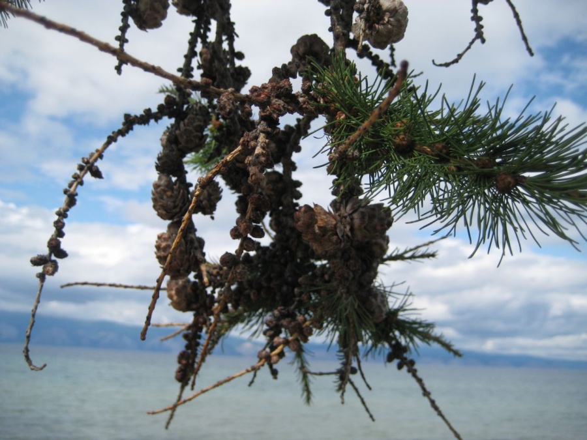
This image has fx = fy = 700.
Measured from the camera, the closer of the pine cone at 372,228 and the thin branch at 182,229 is the thin branch.
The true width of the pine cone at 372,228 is 22 millimetres.
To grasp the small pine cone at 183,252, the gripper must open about 26 millimetres.
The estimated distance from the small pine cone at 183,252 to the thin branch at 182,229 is 88 millimetres.
